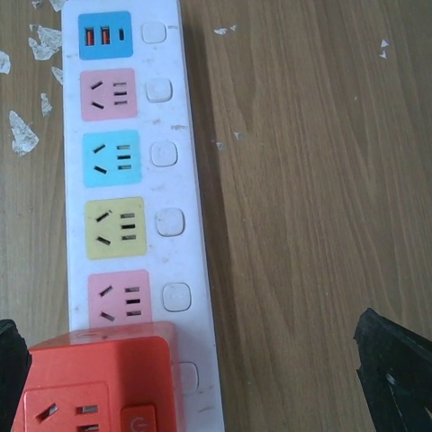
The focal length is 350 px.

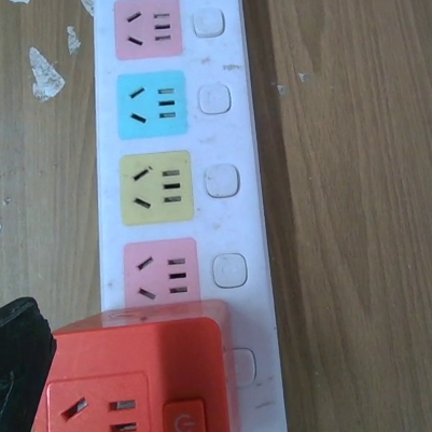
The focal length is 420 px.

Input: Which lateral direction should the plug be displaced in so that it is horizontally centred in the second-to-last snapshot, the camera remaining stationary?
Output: right
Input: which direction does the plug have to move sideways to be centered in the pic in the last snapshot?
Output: right
